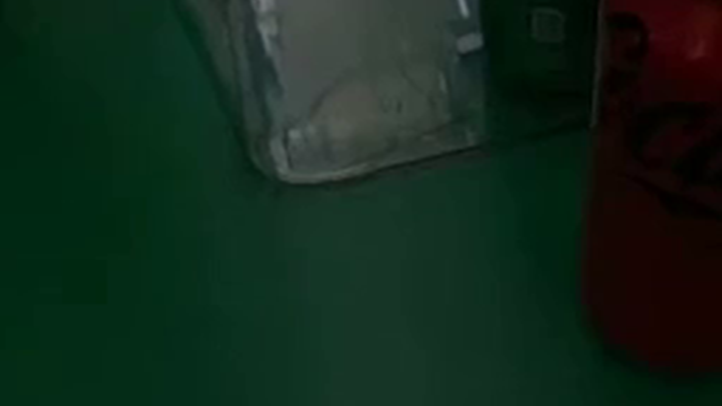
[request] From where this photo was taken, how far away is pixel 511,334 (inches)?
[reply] Around 10.9 inches.
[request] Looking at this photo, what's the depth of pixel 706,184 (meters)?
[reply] 0.200 meters from the camera.
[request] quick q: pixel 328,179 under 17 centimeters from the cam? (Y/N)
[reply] N
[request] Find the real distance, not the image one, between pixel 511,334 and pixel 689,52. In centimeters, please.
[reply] Estimated: 12.0 centimeters.
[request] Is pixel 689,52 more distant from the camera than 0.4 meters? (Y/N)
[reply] N
